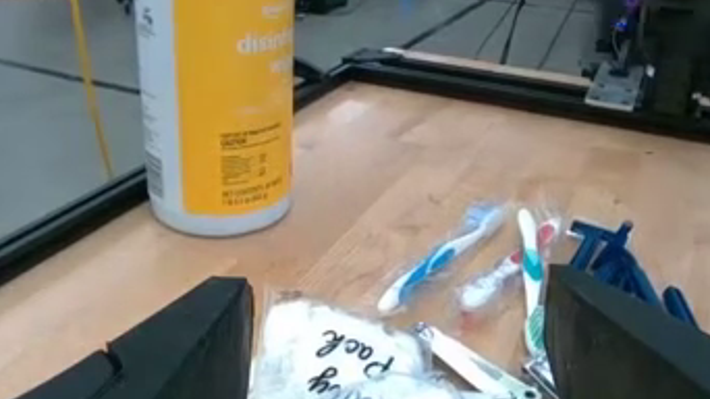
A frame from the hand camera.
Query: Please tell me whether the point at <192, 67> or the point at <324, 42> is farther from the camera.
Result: point at <324, 42>
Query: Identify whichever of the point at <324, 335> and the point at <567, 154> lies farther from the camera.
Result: point at <567, 154>
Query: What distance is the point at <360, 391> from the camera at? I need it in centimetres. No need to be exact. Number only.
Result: 27
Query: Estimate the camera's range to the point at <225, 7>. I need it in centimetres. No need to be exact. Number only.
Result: 40
